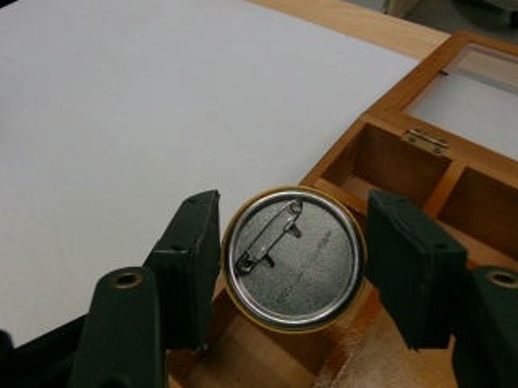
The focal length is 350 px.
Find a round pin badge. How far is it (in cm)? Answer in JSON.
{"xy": [293, 254], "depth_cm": 8.7}
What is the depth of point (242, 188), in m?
0.26
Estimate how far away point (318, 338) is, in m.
0.20
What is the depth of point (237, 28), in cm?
39.4
